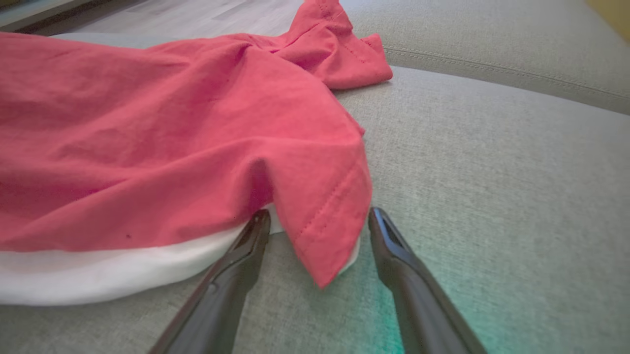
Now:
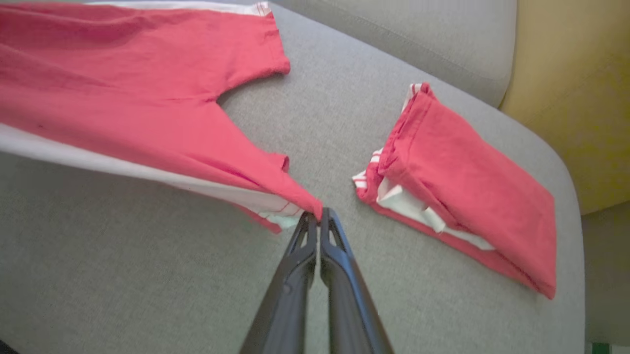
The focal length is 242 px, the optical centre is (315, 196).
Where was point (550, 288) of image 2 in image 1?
out of view
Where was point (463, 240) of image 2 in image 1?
out of view
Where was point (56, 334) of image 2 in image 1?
out of view
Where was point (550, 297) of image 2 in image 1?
out of view
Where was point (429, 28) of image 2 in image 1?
[546, 51]
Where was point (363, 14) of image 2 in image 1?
[454, 53]
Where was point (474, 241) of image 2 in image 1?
out of view
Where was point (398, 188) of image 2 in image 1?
out of view
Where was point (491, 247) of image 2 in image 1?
out of view
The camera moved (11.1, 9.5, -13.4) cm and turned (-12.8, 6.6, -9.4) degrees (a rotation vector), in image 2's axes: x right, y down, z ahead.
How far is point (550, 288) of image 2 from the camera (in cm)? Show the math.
Match in image 1: out of view, so can't triangulate
Depth by eye ≈ 22.4 cm
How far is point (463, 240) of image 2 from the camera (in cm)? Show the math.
Match in image 1: out of view, so can't triangulate
Depth by eye ≈ 23.4 cm
